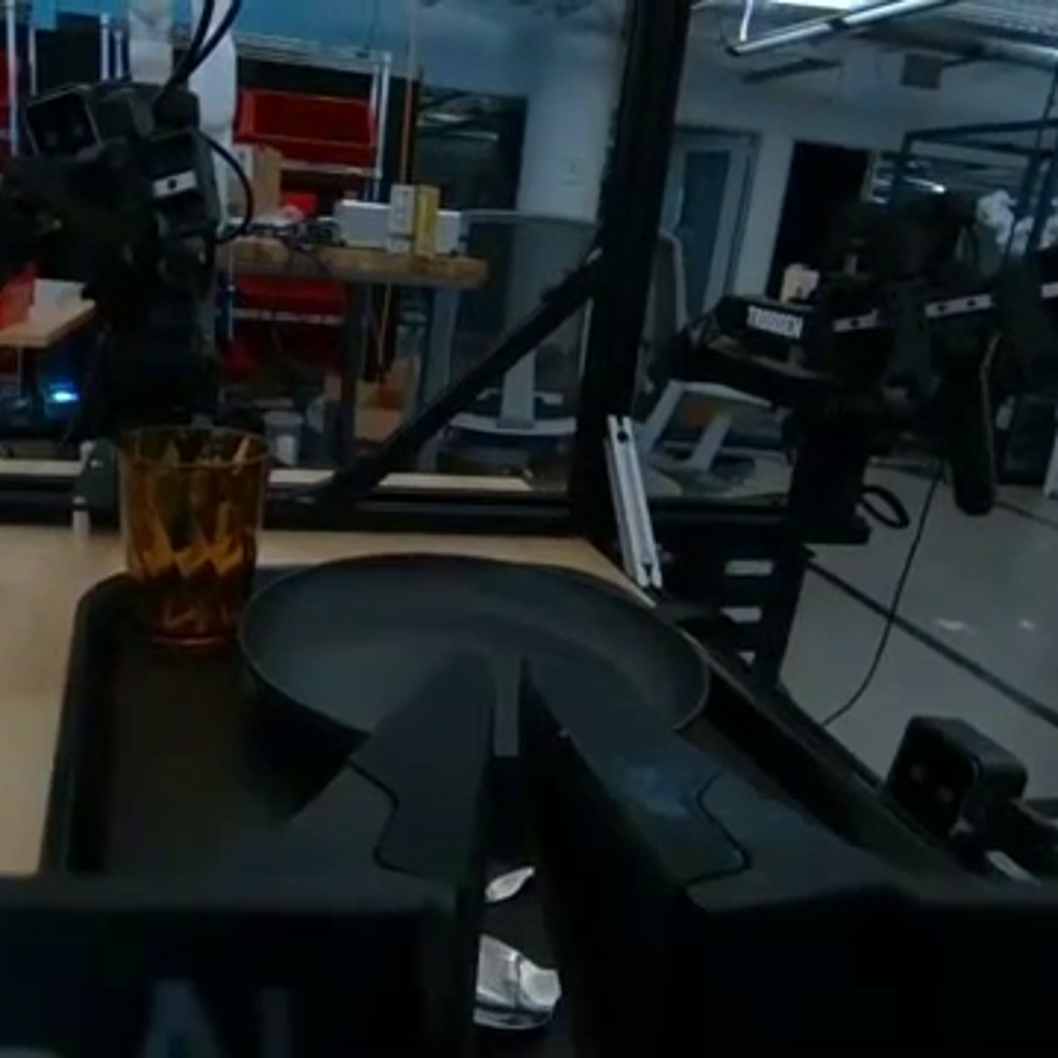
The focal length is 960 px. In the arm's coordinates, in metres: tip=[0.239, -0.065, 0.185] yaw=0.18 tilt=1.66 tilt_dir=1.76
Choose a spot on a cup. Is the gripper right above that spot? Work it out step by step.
Cup: at (192, 530)
Spot straight below the gripper: below the picture
Gap right in the picture: about -0.135 m
Gap up in the picture: about 0.417 m
Picture right, in the arm's axes = (cos(yaw), sin(yaw)) = (cos(0.18), sin(0.18)) = (0.984, 0.179)
Picture up, in the arm's axes = (-sin(yaw), cos(yaw)) = (-0.179, 0.984)
Move = gap right * picture right + gap up * picture up = -0.135 * (0.984, 0.179) + 0.417 * (-0.179, 0.984) = (-0.207, 0.386) m
Target = tip + move = (0.239, -0.065) + (-0.207, 0.386) = (0.032, 0.321) m
Length of the move = sqrt((-0.207)^2 + 0.386^2) = 0.438 m
Lined up (within 0.02 m)? 0.438 >= 0.02, so no
